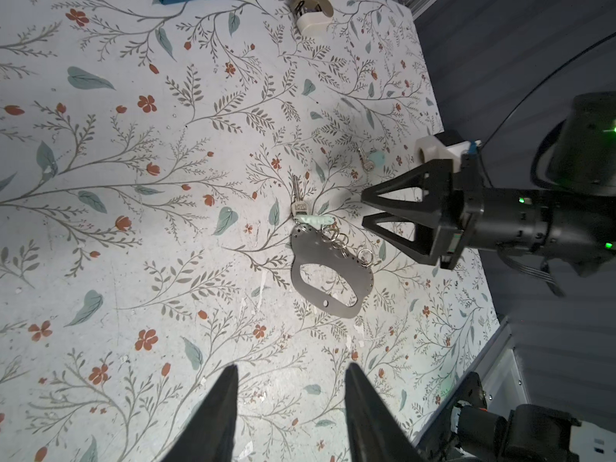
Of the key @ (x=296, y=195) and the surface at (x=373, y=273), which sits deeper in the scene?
The surface at (x=373, y=273)
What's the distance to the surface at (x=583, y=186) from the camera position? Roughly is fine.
21 centimeters
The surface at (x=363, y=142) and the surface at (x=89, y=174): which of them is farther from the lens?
The surface at (x=363, y=142)
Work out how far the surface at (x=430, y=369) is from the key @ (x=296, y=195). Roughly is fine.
35 centimeters
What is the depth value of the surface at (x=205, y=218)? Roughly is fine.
25 centimeters
